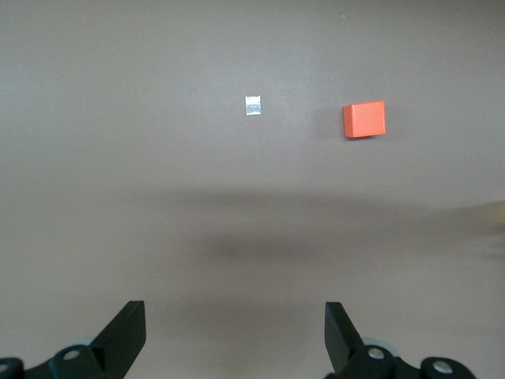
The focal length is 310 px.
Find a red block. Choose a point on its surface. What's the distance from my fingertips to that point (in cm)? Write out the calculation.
Where the fingertips would meet: pixel (235, 308), depth: about 16.4 cm
Red block: pixel (364, 118), depth: about 45.3 cm
Forward = object depth - fingertip depth = 45.3 - 16.4 = 28.9 cm
Right of the fingertips: about 17.3 cm
Down from the fingertips: about -17.4 cm
Distance = sqrt(forward^2 + right^2 + down^2) = sqrt(28.9^2 + 17.3^2 + (-17.4)^2) = 37.9 cm
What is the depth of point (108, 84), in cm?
50.0
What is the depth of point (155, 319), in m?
0.579
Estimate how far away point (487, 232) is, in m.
0.536
